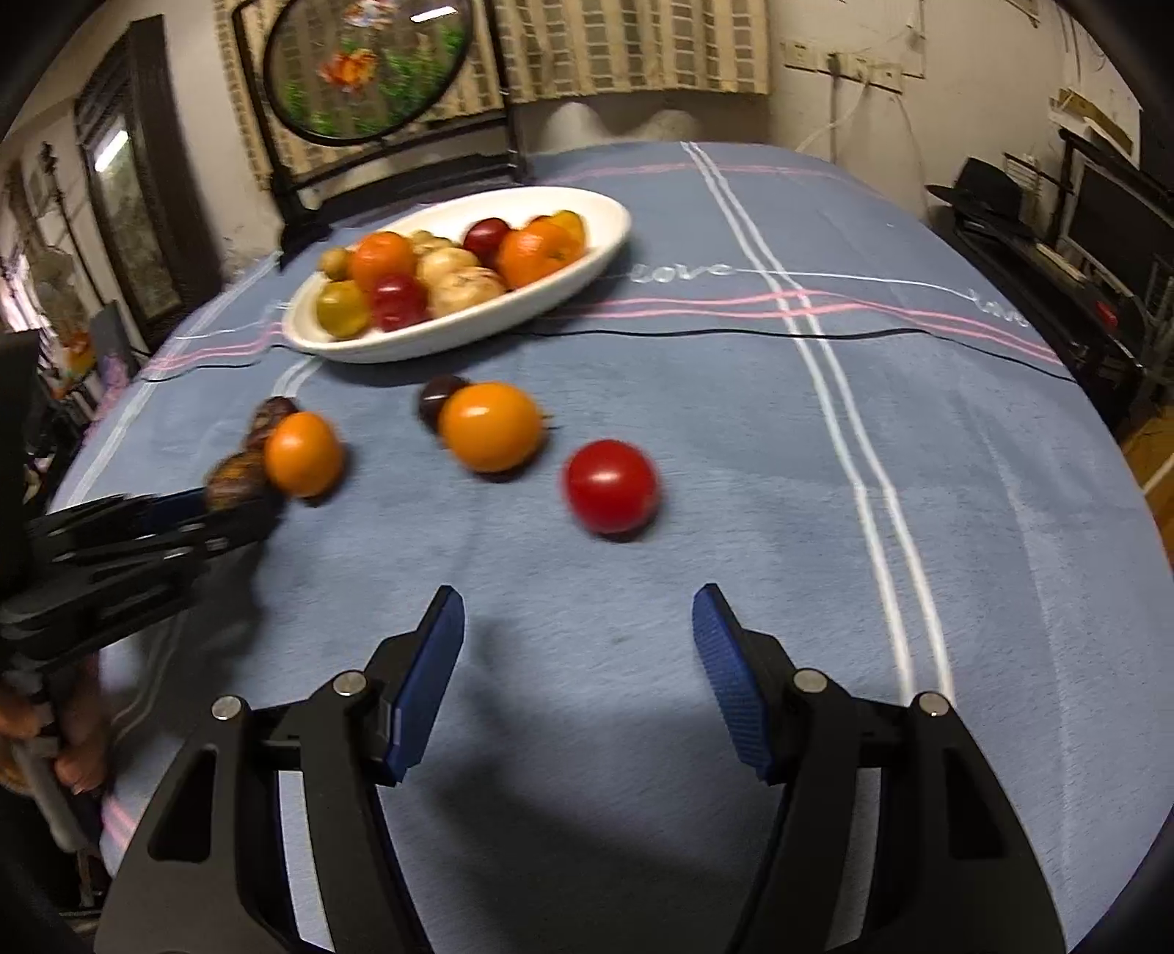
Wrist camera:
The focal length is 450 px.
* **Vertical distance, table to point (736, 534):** 0.0 cm
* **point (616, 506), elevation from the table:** 1.7 cm
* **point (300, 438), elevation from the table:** 2.7 cm
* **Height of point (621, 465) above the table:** 2.3 cm
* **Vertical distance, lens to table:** 13.2 cm
